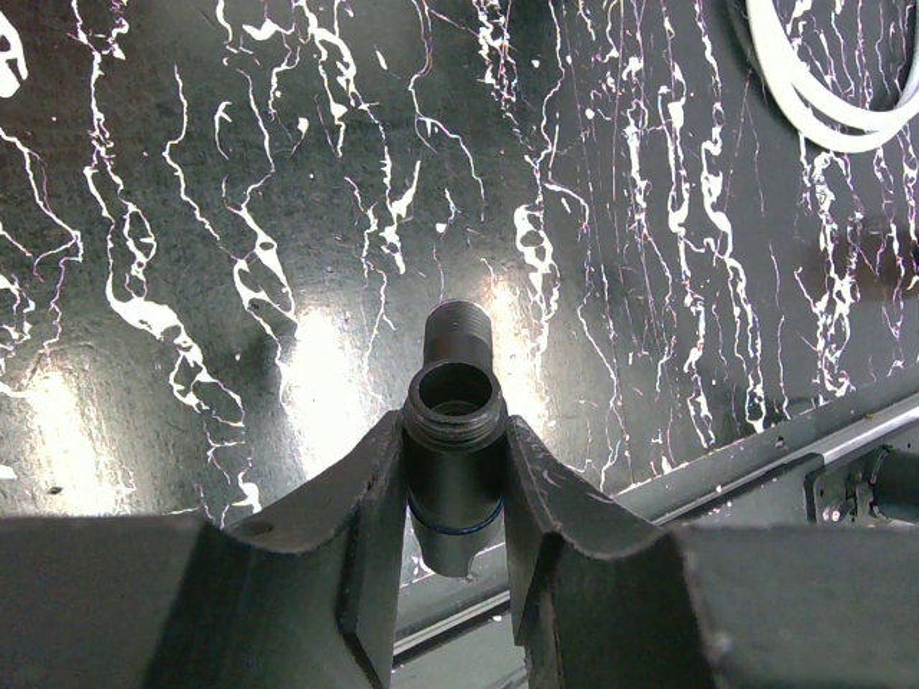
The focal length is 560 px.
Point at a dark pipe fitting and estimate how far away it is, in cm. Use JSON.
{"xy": [441, 498], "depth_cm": 13.2}
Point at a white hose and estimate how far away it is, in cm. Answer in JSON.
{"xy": [790, 79], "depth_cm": 43.9}
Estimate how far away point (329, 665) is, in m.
0.06
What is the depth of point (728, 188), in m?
0.43
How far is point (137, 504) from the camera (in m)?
0.26
